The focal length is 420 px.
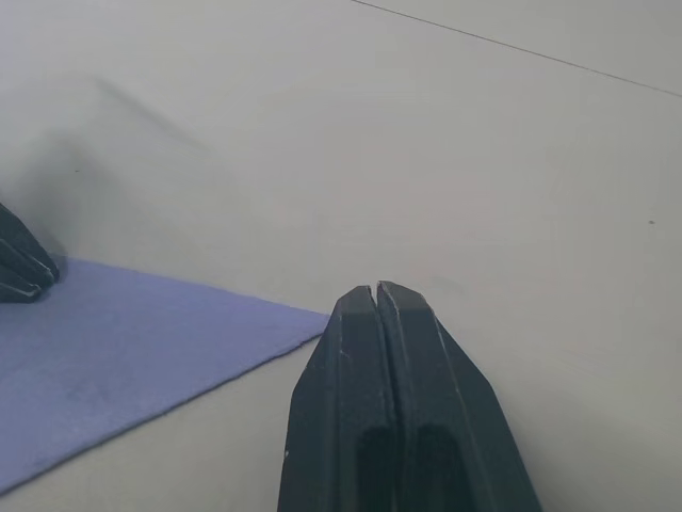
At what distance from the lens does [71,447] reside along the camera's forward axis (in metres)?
0.095

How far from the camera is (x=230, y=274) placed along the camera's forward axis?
125mm

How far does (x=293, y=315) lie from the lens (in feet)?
0.368

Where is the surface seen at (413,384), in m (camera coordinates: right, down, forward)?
(0.011, 0.019, 0.061)

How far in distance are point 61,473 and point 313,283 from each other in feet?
0.242

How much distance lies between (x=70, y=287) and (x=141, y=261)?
2.2 centimetres

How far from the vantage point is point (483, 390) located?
63mm

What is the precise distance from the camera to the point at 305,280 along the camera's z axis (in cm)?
12.2

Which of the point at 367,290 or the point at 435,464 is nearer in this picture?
the point at 435,464

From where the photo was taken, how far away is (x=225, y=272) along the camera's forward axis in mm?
126

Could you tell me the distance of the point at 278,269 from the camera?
12.5 cm

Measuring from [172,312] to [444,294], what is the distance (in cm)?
7.9

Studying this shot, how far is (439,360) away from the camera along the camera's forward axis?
0.066m

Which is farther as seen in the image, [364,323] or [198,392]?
[198,392]

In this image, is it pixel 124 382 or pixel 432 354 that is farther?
pixel 124 382

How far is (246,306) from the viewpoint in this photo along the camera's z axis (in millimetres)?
115

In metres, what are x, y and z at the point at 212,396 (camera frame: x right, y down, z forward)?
(-0.031, 0.035, 0.101)

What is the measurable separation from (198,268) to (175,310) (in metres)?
0.016

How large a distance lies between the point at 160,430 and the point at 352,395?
0.061m

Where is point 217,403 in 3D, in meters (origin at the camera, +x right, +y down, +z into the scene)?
(-0.030, 0.036, 0.100)
